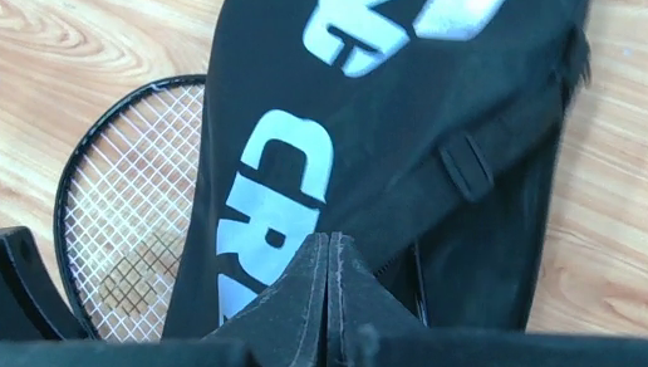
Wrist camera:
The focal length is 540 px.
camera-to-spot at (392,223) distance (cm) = 24
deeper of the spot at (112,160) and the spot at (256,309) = spot at (112,160)
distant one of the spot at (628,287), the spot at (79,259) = spot at (79,259)
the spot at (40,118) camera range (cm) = 40
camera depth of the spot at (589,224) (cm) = 30
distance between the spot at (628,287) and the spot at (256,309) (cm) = 27
